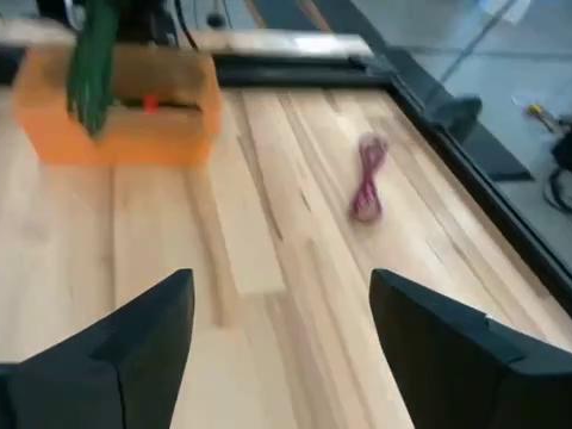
Compute the depth of the surface at 37,68 in camera coordinates.
372 millimetres
Could you estimate how far the surface at 284,211 is from the camera?
379 millimetres
I wonder if the surface at 430,269 is further away from the camera than the surface at 230,324.
yep
camera to the surface at 566,87 distance pls
3059 millimetres
Find out if the surface at 428,231 is farther than 780 millimetres from the camera
nope
